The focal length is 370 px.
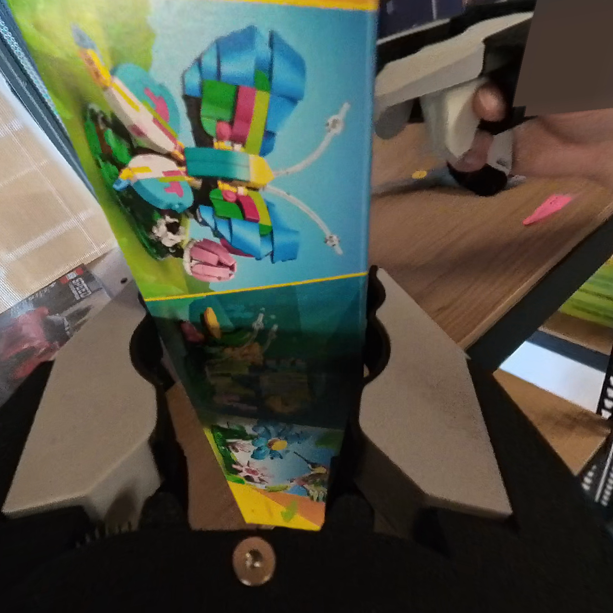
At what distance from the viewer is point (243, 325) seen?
98 millimetres

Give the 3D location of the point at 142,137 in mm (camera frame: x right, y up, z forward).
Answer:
(-32, 33, 68)

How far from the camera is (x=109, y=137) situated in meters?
0.067

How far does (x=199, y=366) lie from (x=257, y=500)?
89mm

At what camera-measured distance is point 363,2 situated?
59 millimetres

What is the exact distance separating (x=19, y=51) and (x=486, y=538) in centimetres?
73.9

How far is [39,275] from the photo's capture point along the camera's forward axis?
596 mm

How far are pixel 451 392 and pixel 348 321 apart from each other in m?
0.029

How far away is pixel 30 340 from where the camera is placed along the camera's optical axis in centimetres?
34.1

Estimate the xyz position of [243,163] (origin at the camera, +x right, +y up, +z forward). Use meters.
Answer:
(-0.013, 0.028, 0.072)

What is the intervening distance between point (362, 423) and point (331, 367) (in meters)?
0.034

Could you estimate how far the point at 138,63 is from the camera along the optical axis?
0.060 m

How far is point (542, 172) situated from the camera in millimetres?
273

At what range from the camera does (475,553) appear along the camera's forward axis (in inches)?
2.28

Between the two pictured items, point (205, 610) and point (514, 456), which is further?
point (514, 456)

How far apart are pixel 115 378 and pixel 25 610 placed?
44mm

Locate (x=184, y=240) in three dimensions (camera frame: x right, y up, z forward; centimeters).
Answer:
(-2.9, 1.5, 8.2)

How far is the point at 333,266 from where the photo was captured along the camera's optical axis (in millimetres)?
88

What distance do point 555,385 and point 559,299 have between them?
63.6 cm

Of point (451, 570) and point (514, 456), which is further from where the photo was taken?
point (514, 456)
